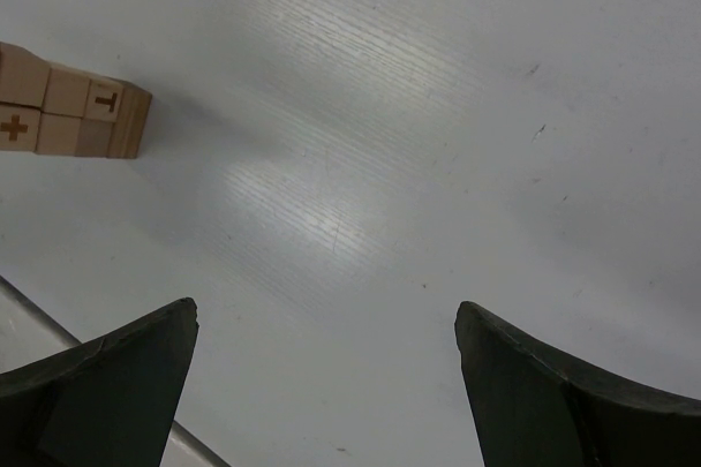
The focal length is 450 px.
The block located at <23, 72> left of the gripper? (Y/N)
Y
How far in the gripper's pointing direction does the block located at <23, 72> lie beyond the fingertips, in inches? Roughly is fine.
7 inches
